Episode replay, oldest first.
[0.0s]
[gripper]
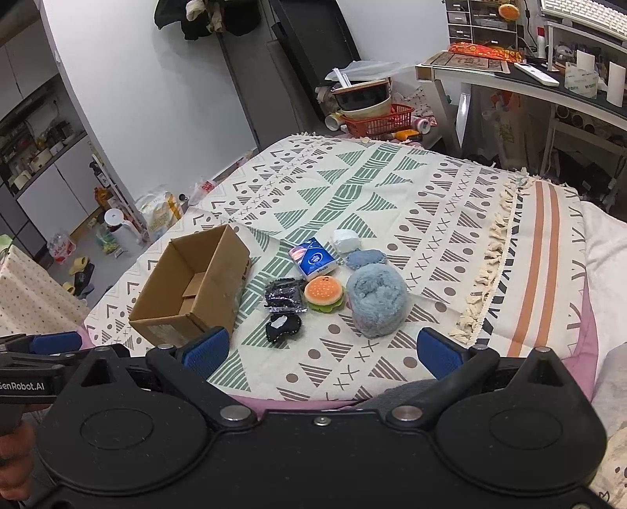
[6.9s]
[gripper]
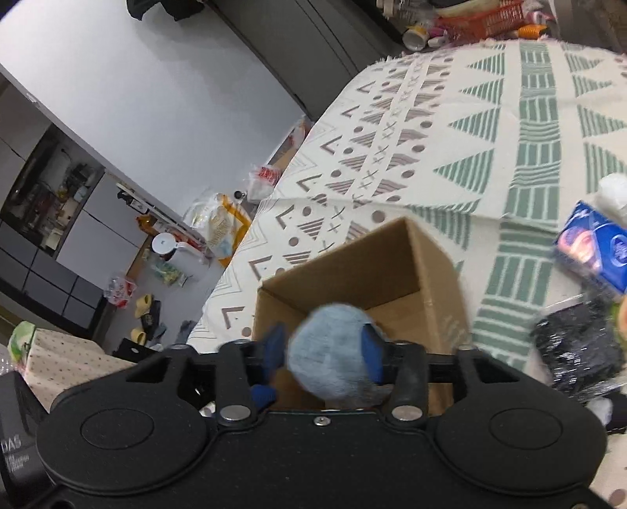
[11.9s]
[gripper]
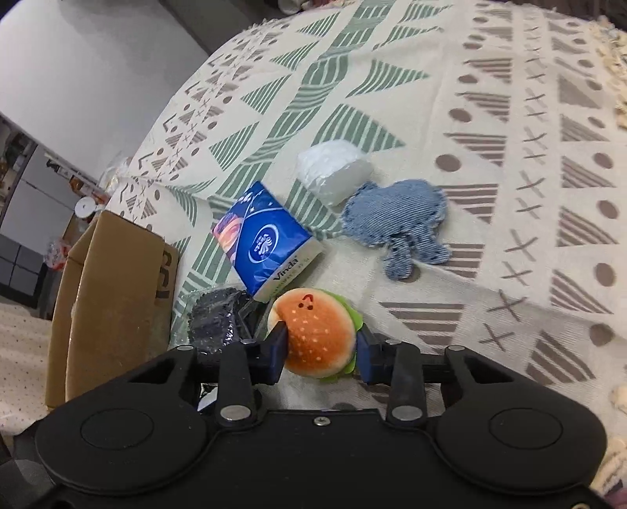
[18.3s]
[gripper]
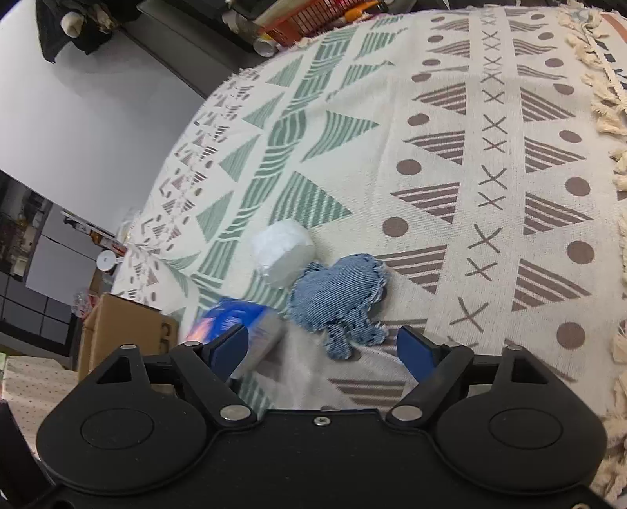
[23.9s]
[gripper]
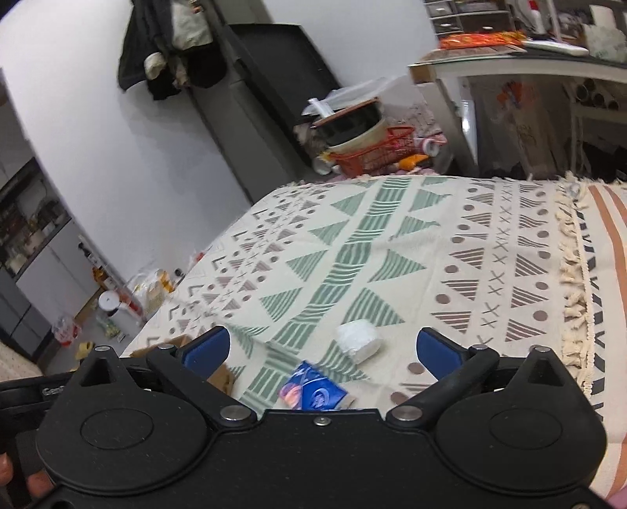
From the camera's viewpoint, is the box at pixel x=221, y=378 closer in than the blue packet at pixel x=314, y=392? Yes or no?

no

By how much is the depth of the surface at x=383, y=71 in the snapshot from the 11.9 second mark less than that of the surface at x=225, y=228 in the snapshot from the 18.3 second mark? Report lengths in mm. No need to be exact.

69 millimetres

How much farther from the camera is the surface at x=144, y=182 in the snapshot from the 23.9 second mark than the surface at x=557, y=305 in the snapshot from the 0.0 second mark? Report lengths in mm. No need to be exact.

975 millimetres

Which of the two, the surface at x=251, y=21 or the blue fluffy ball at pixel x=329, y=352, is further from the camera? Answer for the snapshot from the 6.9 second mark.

the surface at x=251, y=21

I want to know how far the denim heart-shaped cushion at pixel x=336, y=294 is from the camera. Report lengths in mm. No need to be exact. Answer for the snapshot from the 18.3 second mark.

168 millimetres

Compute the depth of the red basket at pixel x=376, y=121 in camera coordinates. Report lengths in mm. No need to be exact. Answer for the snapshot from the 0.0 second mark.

741 millimetres

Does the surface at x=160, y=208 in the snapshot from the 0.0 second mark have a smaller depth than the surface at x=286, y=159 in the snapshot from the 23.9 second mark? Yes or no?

no

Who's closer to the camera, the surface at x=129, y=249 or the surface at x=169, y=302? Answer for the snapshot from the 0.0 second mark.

the surface at x=169, y=302

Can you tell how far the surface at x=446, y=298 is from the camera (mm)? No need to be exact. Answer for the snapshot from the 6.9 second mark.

169 millimetres

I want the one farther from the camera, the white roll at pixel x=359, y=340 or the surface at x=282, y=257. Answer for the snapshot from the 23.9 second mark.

the surface at x=282, y=257

